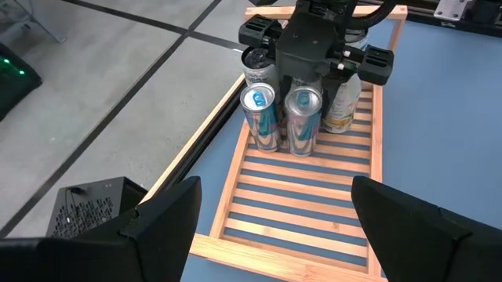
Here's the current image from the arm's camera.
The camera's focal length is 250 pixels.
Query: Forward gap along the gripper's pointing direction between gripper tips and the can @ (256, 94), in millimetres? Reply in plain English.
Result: To be level with the can @ (256, 94), the gripper must still advance 285 mm.
